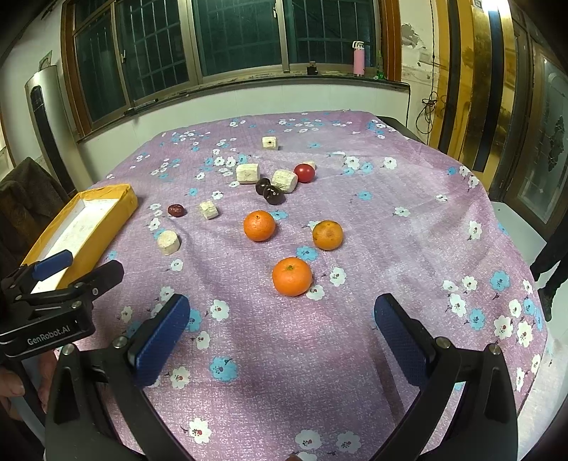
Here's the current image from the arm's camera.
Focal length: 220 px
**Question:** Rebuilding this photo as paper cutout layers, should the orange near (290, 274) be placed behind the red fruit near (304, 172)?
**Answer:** no

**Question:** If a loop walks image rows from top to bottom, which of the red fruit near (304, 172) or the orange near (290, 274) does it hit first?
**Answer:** the red fruit

